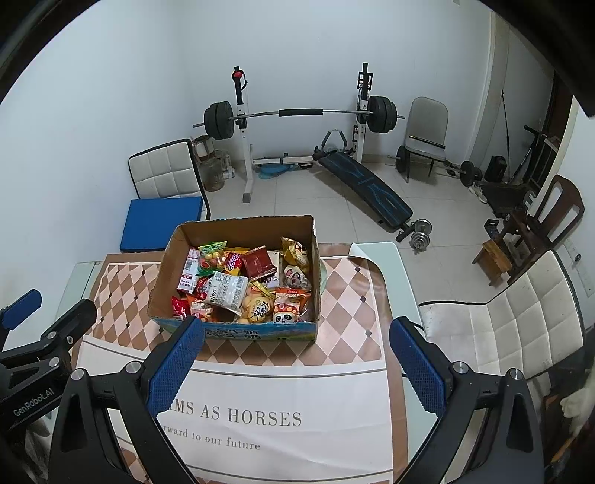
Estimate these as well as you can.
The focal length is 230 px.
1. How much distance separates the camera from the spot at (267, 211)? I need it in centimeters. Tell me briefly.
The spot at (267, 211) sits 183.7 centimeters from the camera.
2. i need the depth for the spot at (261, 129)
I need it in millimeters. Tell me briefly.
The estimated depth of the spot at (261, 129) from the camera is 1887 millimeters.
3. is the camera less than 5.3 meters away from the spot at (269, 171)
Yes.
